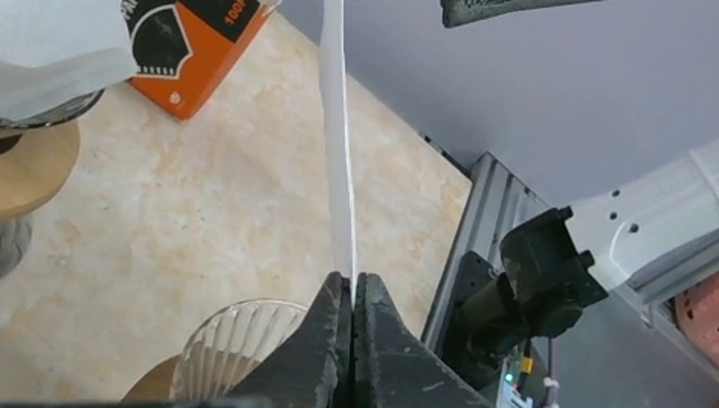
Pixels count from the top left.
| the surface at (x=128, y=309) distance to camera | 43.9 centimeters. |
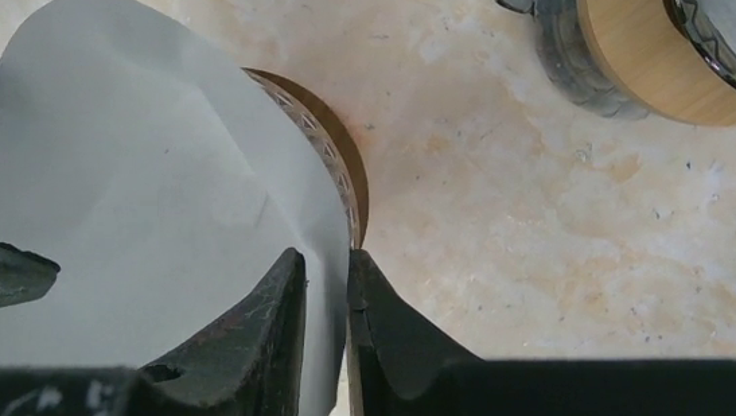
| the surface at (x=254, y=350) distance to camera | 8.3 centimeters. |
